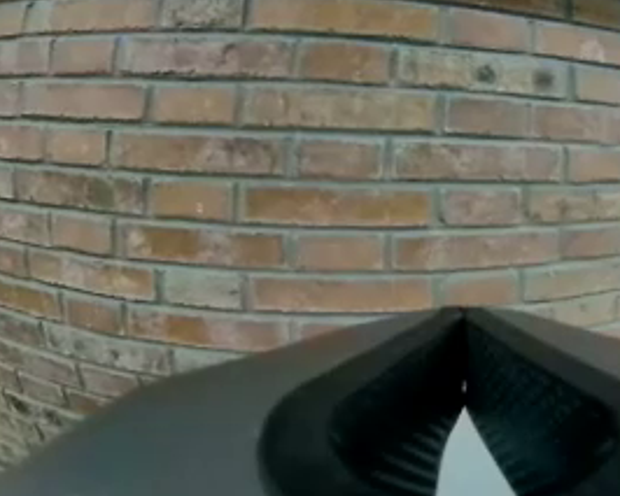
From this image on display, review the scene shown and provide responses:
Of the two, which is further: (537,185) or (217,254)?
(217,254)

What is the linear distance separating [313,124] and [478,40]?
23.2 centimetres

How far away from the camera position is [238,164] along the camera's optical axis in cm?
44.2

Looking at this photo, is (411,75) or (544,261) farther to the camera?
(544,261)

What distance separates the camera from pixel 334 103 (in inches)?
15.73

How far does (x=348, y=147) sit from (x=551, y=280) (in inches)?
13.41

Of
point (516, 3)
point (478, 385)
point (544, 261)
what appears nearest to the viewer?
point (478, 385)

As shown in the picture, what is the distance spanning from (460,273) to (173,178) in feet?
1.26

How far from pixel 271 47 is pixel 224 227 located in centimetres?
22.5

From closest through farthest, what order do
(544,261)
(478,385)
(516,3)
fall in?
1. (478,385)
2. (516,3)
3. (544,261)

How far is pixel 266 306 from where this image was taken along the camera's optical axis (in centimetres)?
49.5

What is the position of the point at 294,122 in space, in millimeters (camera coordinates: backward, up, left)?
(-414, 145, 24)

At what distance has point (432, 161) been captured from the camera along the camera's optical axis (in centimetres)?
40.1

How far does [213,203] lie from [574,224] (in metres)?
0.48

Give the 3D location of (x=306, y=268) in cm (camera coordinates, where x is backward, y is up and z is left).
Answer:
(-47.0, -2.6, 0.4)

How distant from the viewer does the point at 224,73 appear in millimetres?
412

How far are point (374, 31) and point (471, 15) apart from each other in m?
0.13

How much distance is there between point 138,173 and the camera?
470mm

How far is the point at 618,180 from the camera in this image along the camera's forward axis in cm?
36.2

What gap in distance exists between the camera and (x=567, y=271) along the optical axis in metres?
0.42

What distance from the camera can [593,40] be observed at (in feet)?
1.00

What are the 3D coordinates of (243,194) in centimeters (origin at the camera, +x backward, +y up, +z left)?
(-45.3, 6.3, 8.2)

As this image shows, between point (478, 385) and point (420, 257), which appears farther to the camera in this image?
point (420, 257)
